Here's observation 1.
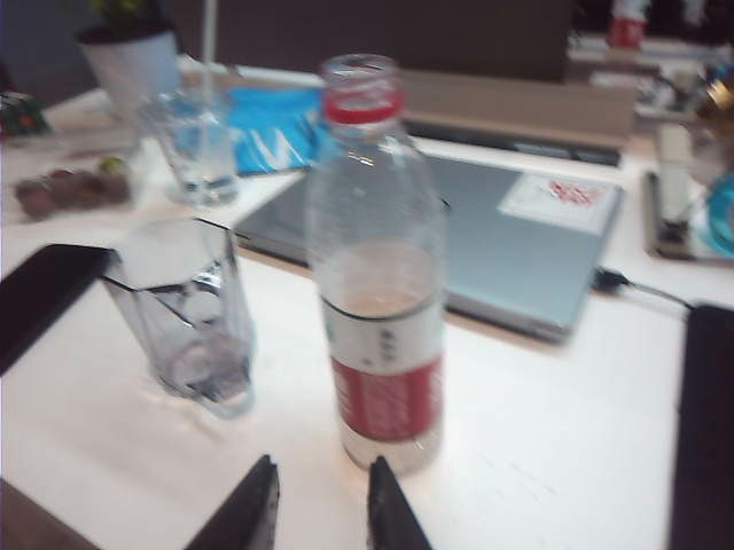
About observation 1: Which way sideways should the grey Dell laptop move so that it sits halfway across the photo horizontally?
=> left
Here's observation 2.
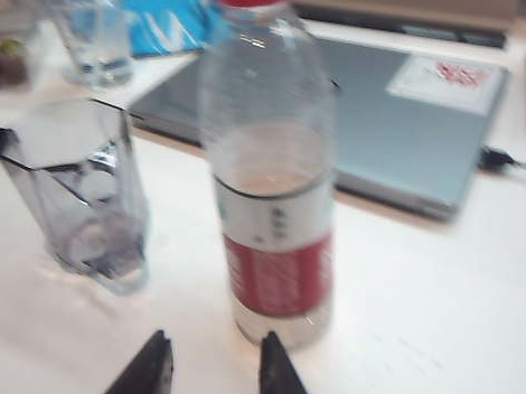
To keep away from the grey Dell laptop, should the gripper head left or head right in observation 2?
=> left
